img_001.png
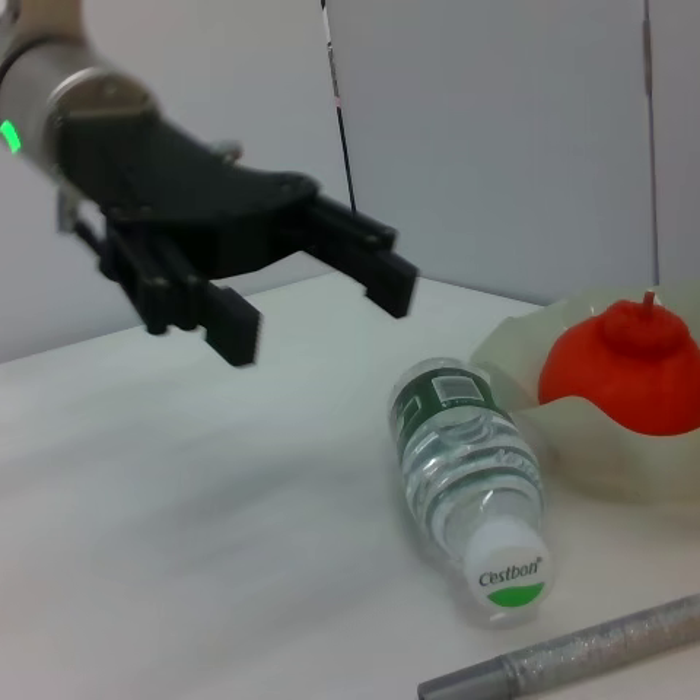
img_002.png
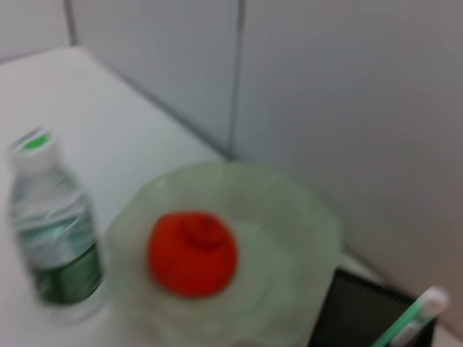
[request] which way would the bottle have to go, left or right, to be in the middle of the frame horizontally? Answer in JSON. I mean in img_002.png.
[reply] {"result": "right"}
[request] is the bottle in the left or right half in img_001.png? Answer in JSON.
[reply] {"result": "right"}
